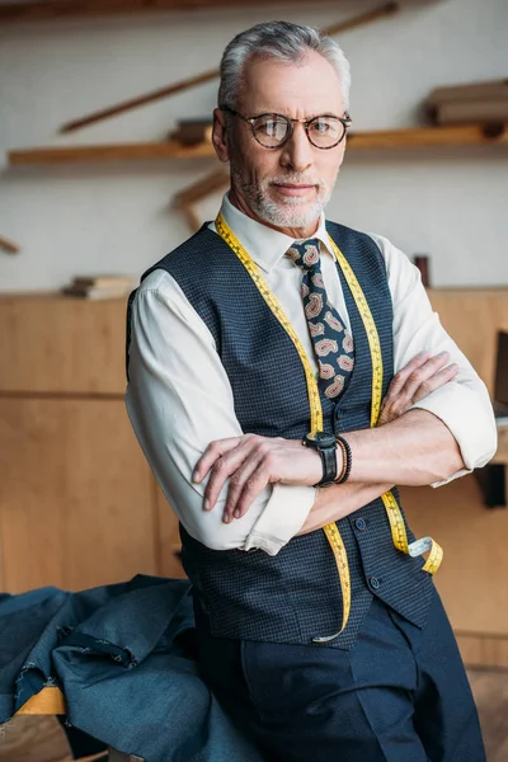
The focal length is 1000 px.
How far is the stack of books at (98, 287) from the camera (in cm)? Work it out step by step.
Opposite edges: (64, 288), (133, 286)
True size ~ 27.4 cm
Size in the image = sqrt((133 - 64)**2 + (288 - 286)**2) = 69 px
Depth = focal length * true size / size in the image = 1000 * 27.4 / 69 = 397.1 cm
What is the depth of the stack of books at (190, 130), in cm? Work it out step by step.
Opposite edges: (169, 134), (211, 131)
True size ~ 16.1 cm
Size in the image = sqrt((211 - 169)**2 + (134 - 131)**2) = 42 px
Depth = focal length * true size / size in the image = 1000 * 16.1 / 42 = 383.3 cm
